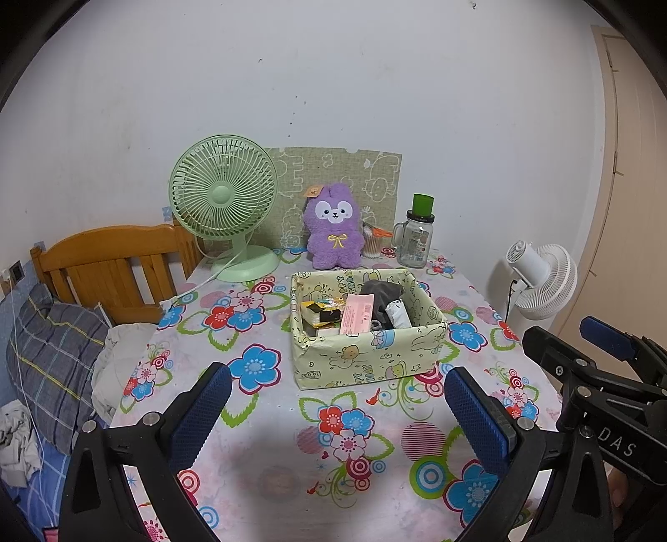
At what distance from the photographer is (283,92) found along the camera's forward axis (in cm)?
49.3

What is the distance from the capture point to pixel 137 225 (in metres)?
0.597

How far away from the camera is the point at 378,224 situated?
0.724m

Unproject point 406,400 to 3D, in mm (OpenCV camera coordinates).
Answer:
(96, 149, 320)

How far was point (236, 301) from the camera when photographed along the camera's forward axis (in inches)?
19.50

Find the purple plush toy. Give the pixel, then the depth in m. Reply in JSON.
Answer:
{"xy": [332, 227], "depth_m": 0.593}

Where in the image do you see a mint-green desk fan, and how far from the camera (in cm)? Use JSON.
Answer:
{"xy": [225, 200], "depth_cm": 41.8}

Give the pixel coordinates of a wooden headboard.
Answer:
(112,267)

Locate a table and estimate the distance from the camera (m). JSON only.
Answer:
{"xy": [267, 421], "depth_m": 0.284}

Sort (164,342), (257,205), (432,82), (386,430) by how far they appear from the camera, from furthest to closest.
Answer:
(432,82), (257,205), (164,342), (386,430)

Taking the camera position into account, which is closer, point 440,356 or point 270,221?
point 440,356

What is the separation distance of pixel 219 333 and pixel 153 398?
6.65 inches

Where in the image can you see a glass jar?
(416, 242)

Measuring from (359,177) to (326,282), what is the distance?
1.264ft

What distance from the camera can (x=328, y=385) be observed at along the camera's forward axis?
324mm

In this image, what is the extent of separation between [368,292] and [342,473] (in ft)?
0.833

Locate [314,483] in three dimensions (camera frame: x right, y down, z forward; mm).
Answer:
(-23, 207, 219)

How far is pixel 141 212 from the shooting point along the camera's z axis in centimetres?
58.2

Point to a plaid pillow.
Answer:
(50, 355)

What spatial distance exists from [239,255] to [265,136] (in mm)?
318

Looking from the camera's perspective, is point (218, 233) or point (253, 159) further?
point (218, 233)

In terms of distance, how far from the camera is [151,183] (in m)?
0.548

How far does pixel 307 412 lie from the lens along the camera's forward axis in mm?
300
